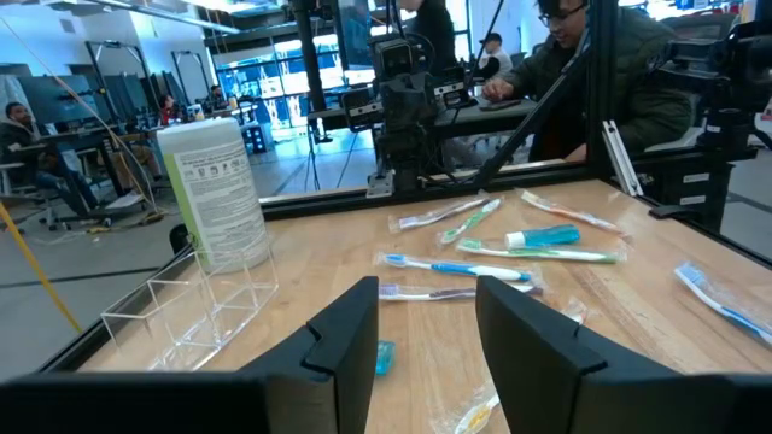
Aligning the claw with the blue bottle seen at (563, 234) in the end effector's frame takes 0.21 m to the right and 0.13 m down.
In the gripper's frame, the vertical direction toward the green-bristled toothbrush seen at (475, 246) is down.
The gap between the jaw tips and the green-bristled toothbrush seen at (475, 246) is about 0.43 m.
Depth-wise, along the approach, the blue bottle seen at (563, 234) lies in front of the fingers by 0.37 m.
